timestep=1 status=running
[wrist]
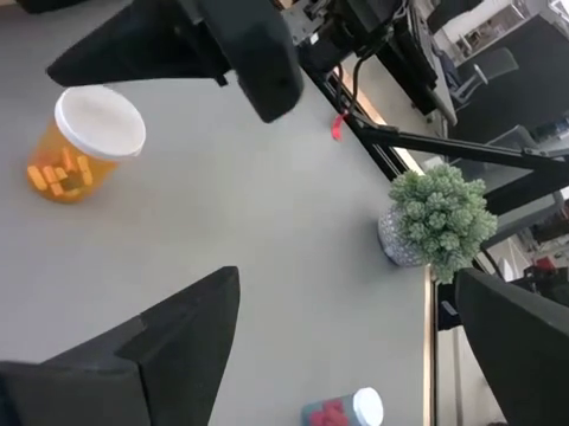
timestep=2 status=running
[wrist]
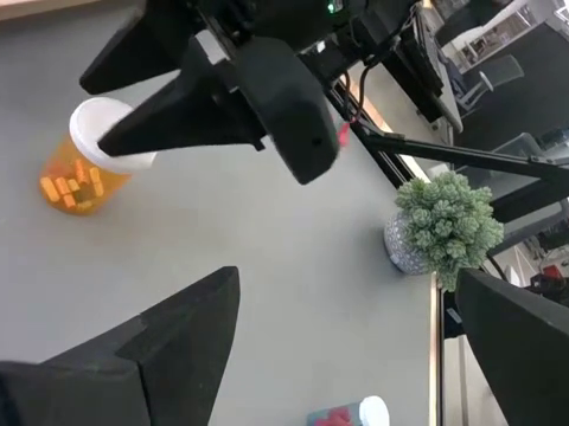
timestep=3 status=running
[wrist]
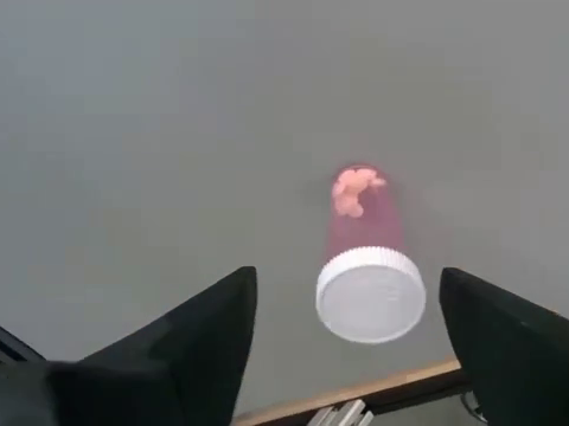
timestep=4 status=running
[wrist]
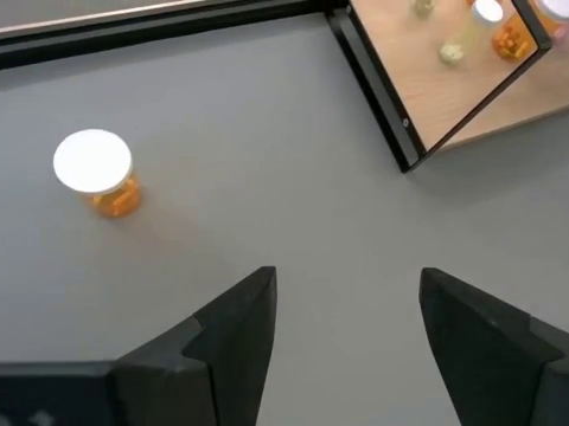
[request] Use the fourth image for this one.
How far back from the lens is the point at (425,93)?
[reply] 13.8 inches.
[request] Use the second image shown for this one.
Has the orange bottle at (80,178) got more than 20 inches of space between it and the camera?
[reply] Nope.
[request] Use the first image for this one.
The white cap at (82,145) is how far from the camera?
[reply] 7.8 inches.
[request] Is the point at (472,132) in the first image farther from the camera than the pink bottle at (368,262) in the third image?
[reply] Yep.
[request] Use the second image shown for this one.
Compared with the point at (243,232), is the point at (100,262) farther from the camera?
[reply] Nope.
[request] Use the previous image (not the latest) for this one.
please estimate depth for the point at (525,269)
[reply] 6.0 inches.
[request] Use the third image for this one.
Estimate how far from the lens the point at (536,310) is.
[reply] 2.9 inches.
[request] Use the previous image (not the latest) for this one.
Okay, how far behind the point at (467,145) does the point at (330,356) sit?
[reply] 2.6 inches.
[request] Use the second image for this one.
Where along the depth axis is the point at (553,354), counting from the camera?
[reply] 2.6 inches.
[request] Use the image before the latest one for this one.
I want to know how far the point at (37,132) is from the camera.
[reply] 5.8 inches.
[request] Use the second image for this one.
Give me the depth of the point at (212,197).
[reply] 13.2 inches.
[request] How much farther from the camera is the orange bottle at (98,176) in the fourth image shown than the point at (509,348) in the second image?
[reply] 6.9 inches.
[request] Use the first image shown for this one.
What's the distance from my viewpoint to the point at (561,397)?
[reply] 2.5 inches.
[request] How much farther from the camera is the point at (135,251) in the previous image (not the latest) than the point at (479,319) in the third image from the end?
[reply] 3.2 inches.
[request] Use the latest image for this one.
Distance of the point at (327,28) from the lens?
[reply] 16.1 inches.
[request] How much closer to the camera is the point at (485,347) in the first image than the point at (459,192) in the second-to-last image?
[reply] 2.0 inches.
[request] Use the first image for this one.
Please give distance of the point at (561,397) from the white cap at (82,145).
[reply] 8.4 inches.
